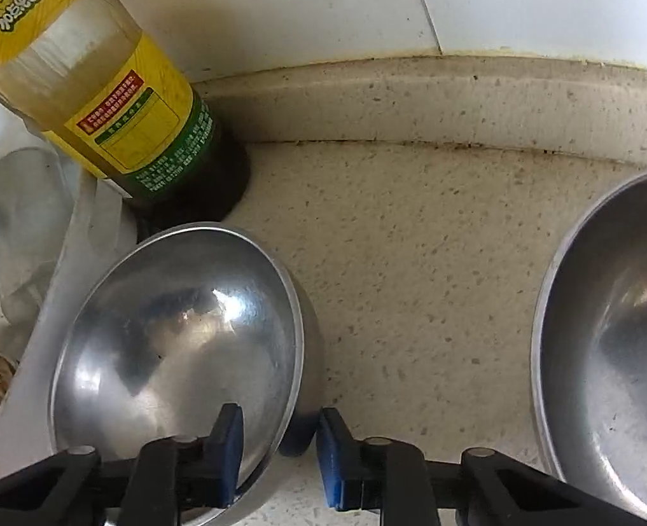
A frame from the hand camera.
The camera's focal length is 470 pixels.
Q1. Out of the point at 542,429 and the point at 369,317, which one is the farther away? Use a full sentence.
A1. In terms of distance to the camera, between the point at 542,429 and the point at 369,317 the larger belongs to the point at 369,317.

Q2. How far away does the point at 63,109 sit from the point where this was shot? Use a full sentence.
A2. As far as I can tell, the point at 63,109 is 6.7 in from the camera.

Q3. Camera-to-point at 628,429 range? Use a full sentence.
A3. The point at 628,429 is at a depth of 5.2 in.

